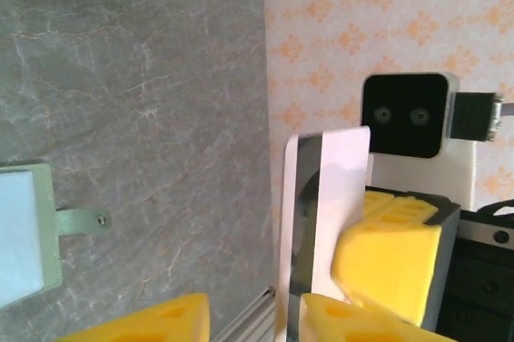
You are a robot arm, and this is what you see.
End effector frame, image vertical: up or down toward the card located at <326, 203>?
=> Shift up, then it points at the card located at <326, 203>.
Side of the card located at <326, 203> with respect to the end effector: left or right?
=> It's right for the card located at <326, 203>.
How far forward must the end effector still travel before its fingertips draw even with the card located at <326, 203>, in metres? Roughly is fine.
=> About 0.02 meters.
